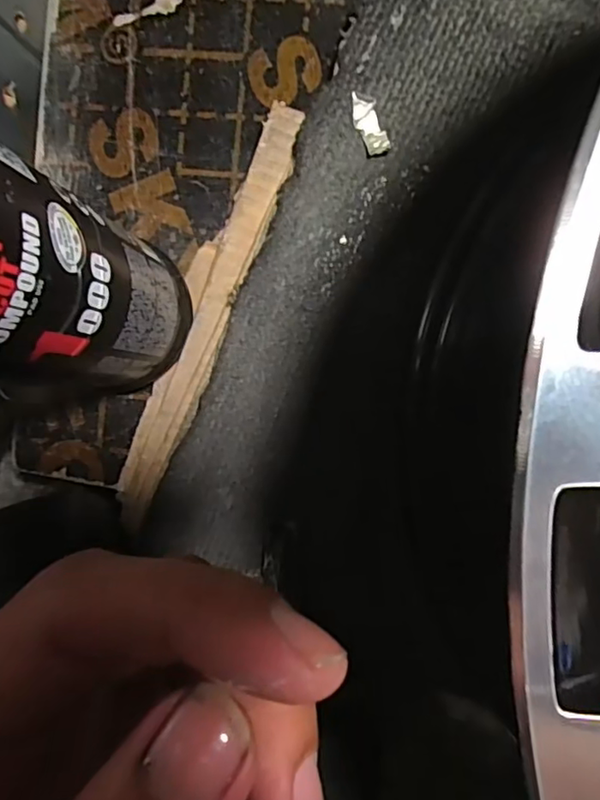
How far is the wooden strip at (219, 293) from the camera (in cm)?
31.5
